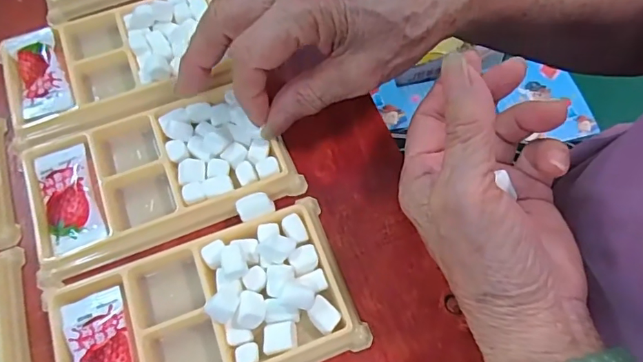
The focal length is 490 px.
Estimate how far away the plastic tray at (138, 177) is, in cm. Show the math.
Opposite edges: (34, 238), (284, 145)
True size ~ 14.3 cm
Size in the image = sqrt((284 - 34)**2 + (238 - 145)**2) = 267 px
Depth = focal length * true size / size in the image = 490 * 14.3 / 267 = 26.2 cm
